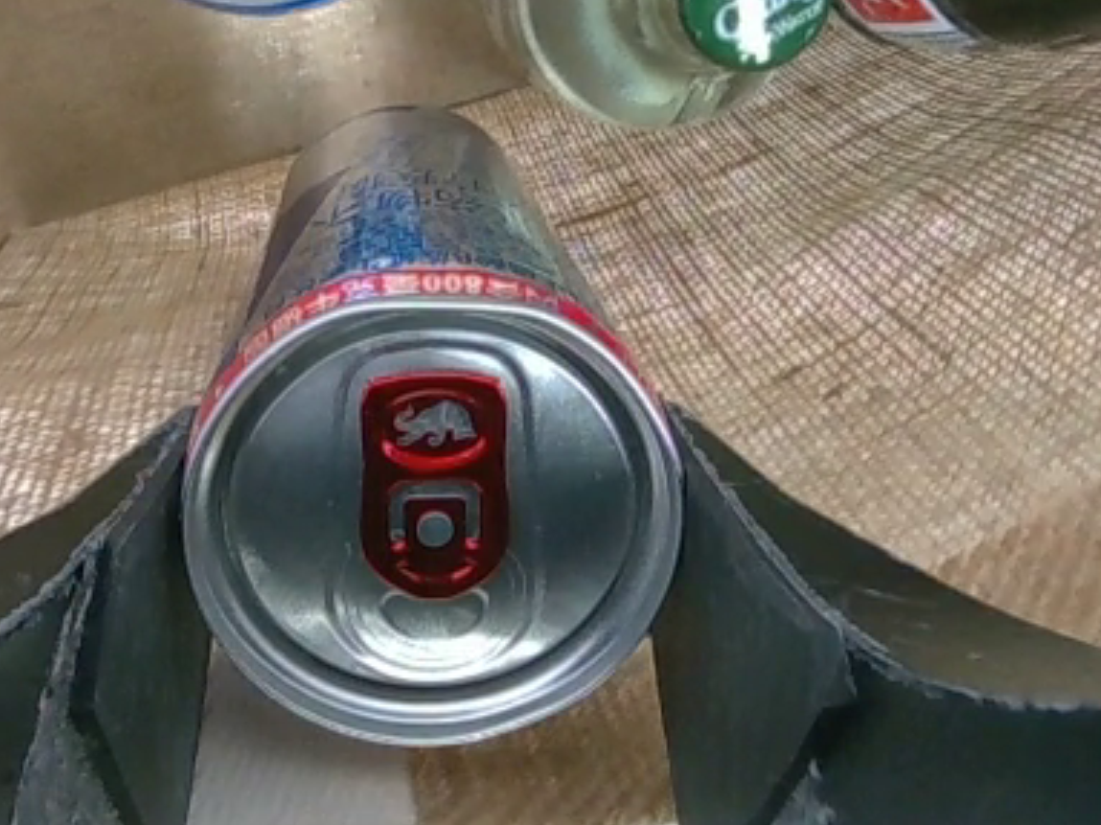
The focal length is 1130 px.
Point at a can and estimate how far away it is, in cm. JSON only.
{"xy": [435, 478], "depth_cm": 11.2}
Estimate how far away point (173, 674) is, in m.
0.11
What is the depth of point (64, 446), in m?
0.17
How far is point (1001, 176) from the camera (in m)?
0.21
